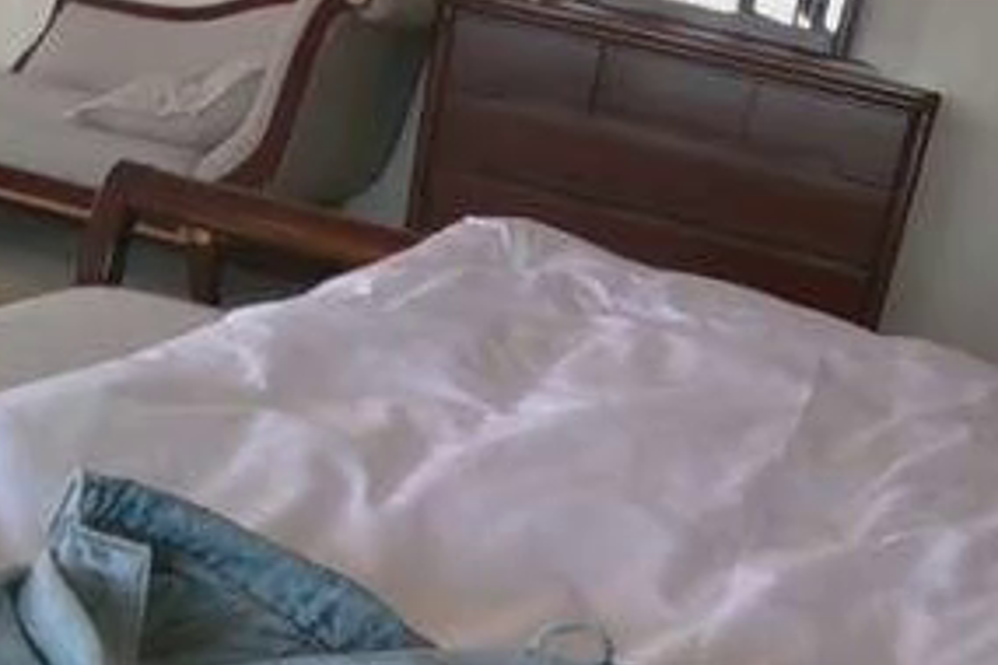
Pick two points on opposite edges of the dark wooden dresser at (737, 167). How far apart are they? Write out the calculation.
True size ≈ 113.1 cm
Opposite edges: (425, 103), (909, 202)
Size in the image = √((909 - 425)² + (202 - 103)²) = 494 px
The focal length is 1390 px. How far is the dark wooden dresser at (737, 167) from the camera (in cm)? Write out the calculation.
Distance from the camera = focal length × true size / size in the image = 1390 × 113.1 / 494 = 318.2 cm
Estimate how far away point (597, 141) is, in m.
3.150
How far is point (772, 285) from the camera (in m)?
3.172
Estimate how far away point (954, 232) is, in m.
3.532
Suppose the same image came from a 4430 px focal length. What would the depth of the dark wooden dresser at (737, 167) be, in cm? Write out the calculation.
Distance from the camera = focal length × true size / size in the image = 4430 × 113.1 / 494 = 1014.2 cm
